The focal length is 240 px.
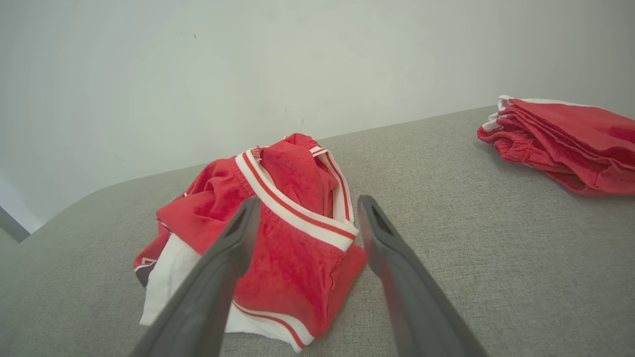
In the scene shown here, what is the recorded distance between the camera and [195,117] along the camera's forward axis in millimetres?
644

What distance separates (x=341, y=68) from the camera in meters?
0.557

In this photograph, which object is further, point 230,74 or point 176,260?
point 230,74

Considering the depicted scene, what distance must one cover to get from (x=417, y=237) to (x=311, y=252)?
4.02 inches

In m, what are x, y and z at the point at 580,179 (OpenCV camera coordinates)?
(0.235, -0.016, 0.207)

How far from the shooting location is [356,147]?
391mm

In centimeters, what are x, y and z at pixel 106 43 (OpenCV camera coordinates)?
(-51.5, -37.2, 55.6)

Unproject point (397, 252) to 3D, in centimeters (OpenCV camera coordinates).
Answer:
(2.5, 1.8, 7.8)

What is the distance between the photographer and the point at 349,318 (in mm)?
175

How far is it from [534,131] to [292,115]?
0.503 metres

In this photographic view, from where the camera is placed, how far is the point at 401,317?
6.5 centimetres

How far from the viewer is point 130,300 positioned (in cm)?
23.1

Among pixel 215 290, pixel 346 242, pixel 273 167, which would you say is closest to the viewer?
pixel 215 290

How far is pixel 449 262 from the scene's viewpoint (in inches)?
7.43

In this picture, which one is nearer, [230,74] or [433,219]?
[433,219]

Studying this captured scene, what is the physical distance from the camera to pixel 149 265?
193mm

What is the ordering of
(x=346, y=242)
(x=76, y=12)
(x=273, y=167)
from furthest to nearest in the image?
1. (x=76, y=12)
2. (x=273, y=167)
3. (x=346, y=242)

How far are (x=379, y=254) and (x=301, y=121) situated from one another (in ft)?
1.955

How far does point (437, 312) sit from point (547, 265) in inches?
6.98

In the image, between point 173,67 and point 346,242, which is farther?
point 173,67

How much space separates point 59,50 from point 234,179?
787mm

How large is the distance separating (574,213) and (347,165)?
235 millimetres

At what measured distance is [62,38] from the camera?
1.807ft
